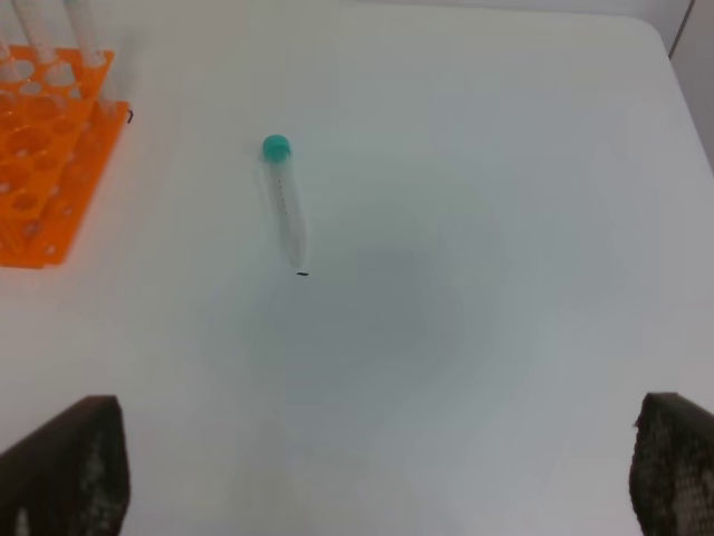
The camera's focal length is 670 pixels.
For my depth test, please say which of the point at <405, 77> and the test tube at <287, 201> is the farther object.
Answer: point at <405, 77>
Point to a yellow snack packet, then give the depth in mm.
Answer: yellow snack packet not visible
Compute the depth difference, the point at <449, 67> minus the point at <70, 415>. Report lengths in mm.
Answer: 522
Which is further off, the point at <185, 475> or the point at <618, 114>?
Answer: point at <618, 114>
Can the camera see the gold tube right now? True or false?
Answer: false
Check whether the camera can see a rack. True or false?
Answer: true
